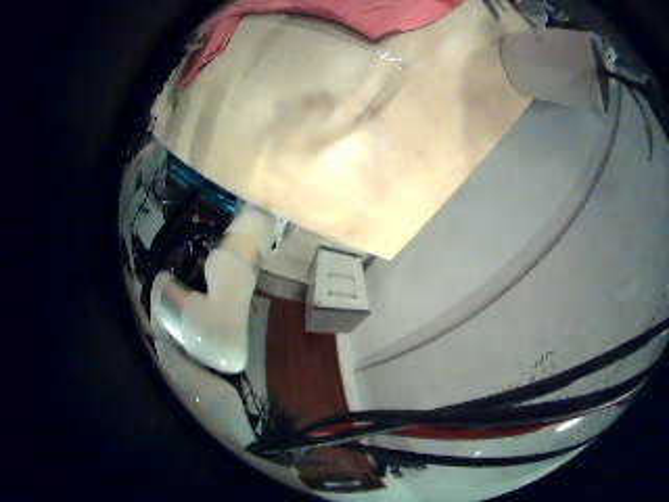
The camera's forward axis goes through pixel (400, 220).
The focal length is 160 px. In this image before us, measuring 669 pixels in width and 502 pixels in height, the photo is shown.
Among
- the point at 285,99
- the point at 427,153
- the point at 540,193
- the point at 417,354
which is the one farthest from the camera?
the point at 417,354

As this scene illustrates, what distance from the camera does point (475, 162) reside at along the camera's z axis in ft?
1.086

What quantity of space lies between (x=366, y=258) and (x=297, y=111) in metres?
1.331

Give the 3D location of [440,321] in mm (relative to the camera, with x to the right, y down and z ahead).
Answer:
(198, 514, 709)

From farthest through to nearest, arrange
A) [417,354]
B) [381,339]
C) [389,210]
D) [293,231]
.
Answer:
[293,231], [381,339], [417,354], [389,210]

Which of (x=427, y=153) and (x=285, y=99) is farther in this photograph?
(x=427, y=153)

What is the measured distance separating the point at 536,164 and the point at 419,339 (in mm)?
1113

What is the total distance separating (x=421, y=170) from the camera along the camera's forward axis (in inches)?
12.10

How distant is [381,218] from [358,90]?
251mm

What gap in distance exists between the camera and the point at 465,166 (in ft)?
1.083

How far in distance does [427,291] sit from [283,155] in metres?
0.880

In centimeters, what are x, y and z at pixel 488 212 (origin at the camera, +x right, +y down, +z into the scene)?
(44.5, -4.4, 74.2)

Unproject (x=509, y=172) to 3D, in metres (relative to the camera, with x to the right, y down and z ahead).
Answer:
(0.572, -0.258, 0.713)

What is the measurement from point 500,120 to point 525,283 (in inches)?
23.17

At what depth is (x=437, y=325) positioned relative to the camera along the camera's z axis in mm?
706

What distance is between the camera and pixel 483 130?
289 mm

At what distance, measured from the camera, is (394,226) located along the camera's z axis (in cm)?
37.2

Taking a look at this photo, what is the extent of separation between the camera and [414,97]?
22.2cm

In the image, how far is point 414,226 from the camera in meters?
0.393

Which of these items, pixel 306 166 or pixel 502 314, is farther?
pixel 502 314

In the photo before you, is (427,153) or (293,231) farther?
(293,231)

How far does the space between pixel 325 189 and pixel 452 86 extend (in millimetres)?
304

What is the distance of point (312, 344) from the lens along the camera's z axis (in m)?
0.960
